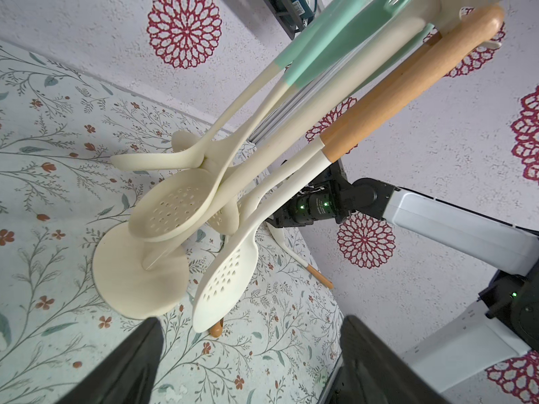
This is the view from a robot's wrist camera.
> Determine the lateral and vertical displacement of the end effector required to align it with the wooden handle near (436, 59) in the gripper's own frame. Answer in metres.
0.12m to the right, 0.10m up
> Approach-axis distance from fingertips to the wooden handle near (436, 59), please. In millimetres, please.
109mm
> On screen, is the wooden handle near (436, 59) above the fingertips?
yes
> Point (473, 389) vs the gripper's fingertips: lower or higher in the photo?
lower
